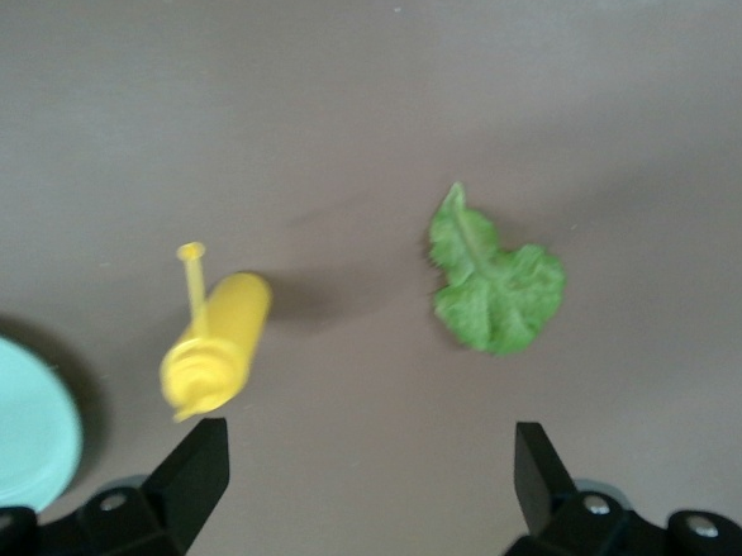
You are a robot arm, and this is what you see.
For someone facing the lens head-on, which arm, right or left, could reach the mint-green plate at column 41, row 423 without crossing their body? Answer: right
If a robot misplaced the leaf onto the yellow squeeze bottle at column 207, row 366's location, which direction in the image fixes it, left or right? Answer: right
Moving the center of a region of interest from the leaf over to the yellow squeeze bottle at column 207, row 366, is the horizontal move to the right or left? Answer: left
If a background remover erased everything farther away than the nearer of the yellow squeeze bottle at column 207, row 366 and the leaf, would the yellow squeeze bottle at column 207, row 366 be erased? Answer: no
